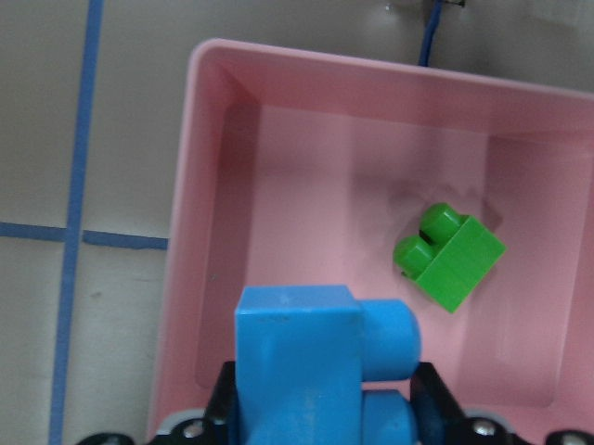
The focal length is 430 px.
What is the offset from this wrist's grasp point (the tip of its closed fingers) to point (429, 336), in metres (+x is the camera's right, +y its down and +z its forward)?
(0.093, 0.034, 0.190)

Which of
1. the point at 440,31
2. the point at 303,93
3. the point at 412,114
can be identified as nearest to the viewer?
the point at 303,93

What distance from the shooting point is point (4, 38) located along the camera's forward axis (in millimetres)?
308

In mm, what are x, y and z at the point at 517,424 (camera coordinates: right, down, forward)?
(171, 157, 337)

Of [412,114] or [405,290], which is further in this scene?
[405,290]

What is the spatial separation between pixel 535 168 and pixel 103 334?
36.6cm

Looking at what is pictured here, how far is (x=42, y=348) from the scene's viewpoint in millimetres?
326

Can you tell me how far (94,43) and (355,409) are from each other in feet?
1.023

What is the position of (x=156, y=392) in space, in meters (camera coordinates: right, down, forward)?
(-0.077, 0.090, 0.231)

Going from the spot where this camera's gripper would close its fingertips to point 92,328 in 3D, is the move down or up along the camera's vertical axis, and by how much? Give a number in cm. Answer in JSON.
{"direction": "down", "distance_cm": 2.2}

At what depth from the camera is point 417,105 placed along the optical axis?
0.286 metres

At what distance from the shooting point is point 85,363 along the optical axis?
0.330 meters

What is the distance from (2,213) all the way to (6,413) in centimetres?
15.4

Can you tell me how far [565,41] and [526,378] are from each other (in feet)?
0.918

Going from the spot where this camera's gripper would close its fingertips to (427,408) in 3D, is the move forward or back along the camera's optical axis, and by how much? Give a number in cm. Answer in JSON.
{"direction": "back", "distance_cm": 2.7}

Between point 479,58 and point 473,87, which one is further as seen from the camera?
point 479,58

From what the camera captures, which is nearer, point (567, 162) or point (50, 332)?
point (50, 332)

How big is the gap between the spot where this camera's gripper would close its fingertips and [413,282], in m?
0.174

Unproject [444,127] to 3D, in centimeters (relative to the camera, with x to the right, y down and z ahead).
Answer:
(11.3, -7.6, 33.8)

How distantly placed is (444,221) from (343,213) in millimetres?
74

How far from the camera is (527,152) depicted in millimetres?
348

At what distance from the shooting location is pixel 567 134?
1.062 feet

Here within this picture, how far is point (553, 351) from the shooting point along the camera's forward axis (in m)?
0.363

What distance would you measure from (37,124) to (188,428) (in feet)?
0.959

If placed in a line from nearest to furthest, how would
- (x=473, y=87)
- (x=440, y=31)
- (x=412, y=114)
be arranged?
(x=473, y=87)
(x=412, y=114)
(x=440, y=31)

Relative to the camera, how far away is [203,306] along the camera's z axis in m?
0.330

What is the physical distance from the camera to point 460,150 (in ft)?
1.124
